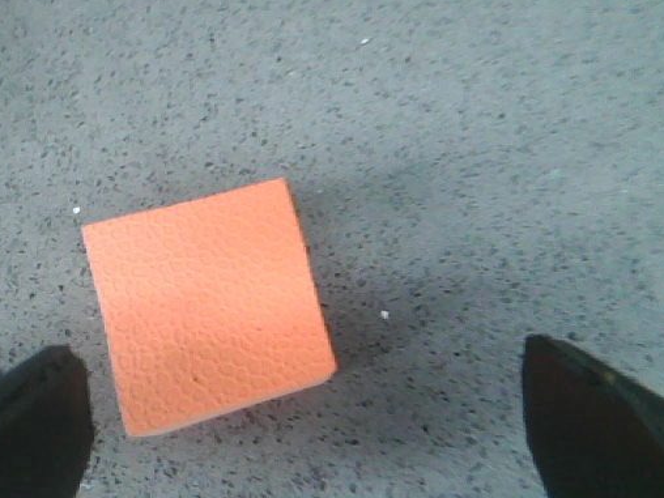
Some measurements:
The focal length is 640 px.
Looking at point 411,12 and point 164,220, what sits nearer the lens is point 164,220.
